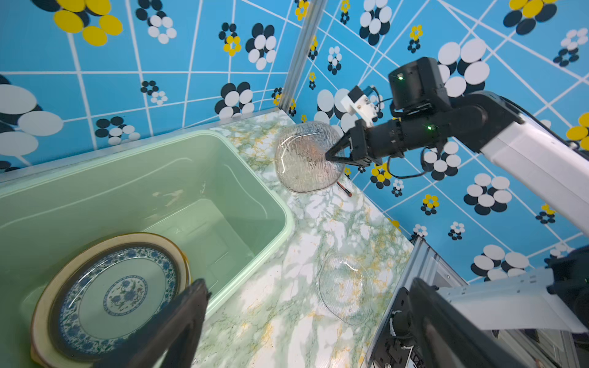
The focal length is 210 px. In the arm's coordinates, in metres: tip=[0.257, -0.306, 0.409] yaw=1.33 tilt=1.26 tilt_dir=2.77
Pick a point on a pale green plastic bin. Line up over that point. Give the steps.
Pale green plastic bin: at (179, 188)
Going straight down, the gripper lands at: (220, 361)
Error right in the image ≈ -0.160 m
Error up in the image ≈ 0.250 m
Image right, in the arm's axes = (cos(yaw), sin(yaw)) = (cos(1.33), sin(1.33)) = (0.238, 0.971)
Image up, in the arm's axes = (-sin(yaw), cos(yaw)) = (-0.971, 0.238)
Move = error right * image right + error up * image up = -0.160 * (0.238, 0.971) + 0.250 * (-0.971, 0.238) = (-0.281, -0.096) m
New position = tip + move = (0.257, -0.306) + (-0.281, -0.096) = (-0.024, -0.402) m
Length of the move = sqrt((-0.281)^2 + (-0.096)^2) = 0.297 m
Lined up before the move (within 0.02 m)? 0.297 >= 0.02, so no
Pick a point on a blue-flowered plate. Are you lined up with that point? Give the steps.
Blue-flowered plate: at (127, 280)
Going straight down, the gripper lands at: (220, 361)
Error right in the image ≈ -0.175 m
Error up in the image ≈ 0.089 m
Image right, in the arm's axes = (cos(yaw), sin(yaw)) = (cos(1.33), sin(1.33)) = (0.238, 0.971)
Image up, in the arm's axes = (-sin(yaw), cos(yaw)) = (-0.971, 0.238)
Move = error right * image right + error up * image up = -0.175 * (0.238, 0.971) + 0.089 * (-0.971, 0.238) = (-0.128, -0.149) m
New position = tip + move = (0.257, -0.306) + (-0.128, -0.149) = (0.129, -0.455) m
Length of the move = sqrt((-0.128)^2 + (-0.149)^2) = 0.196 m
Lined up (within 0.02 m)? 0.196 >= 0.02, so no
